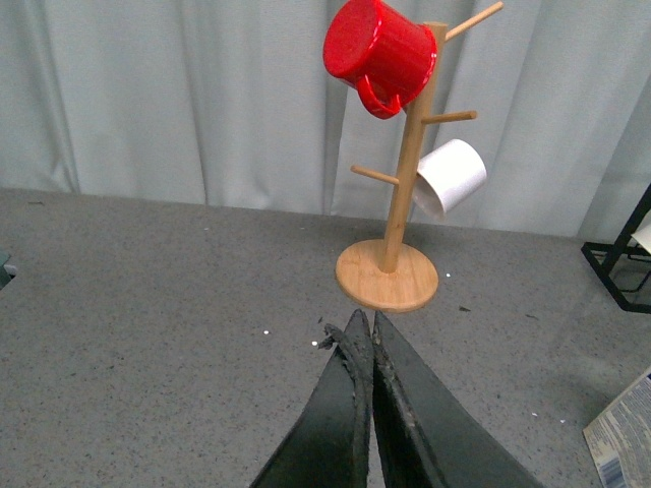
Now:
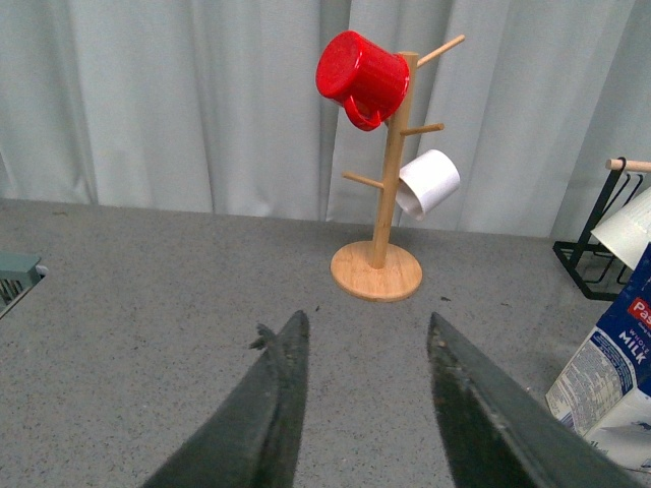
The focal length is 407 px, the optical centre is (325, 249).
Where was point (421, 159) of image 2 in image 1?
[441, 150]
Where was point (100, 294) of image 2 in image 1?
[75, 300]
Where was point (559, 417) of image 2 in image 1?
[600, 460]
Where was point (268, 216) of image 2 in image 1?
[266, 208]
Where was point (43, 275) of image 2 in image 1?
[13, 275]
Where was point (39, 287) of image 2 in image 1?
[6, 290]
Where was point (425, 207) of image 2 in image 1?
[446, 206]
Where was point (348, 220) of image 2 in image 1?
[355, 214]
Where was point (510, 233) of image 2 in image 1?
[533, 231]
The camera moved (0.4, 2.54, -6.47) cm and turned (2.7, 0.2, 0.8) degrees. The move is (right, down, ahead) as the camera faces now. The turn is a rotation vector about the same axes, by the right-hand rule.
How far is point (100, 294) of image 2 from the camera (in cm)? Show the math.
Same point in image 1: (75, 300)
Lens distortion: small
Without the rotation = (75, 300) rotated by (-2.7, -0.2, -0.8) degrees = (72, 323)
Disparity in y = 323 - 294 = 29 px
Pixels from centre = 323 - 249 = 74 px
Depth = (focal length · move down - pixels from centre · move ahead) / disparity = (407 · 2.54 - 74 · (-6.47)) / 29 = (1033.78 - (-478.78)) / 29 = 1512.56 / 29 = 52.2 cm
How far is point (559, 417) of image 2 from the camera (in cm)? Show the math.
Same point in image 1: (600, 460)
Lens distortion: small
Without the rotation = (600, 460) rotated by (-2.7, -0.2, -0.8) degrees = (608, 480)
Disparity in y = 480 - 417 = 63 px
Pixels from centre = 480 - 249 = 231 px
Depth = (focal length · move down - pixels from centre · move ahead) / disparity = (407 · 2.54 - 231 · (-6.47)) / 63 = (1033.78 - (-1494.57)) / 63 = 2528.35 / 63 = 40.1 cm
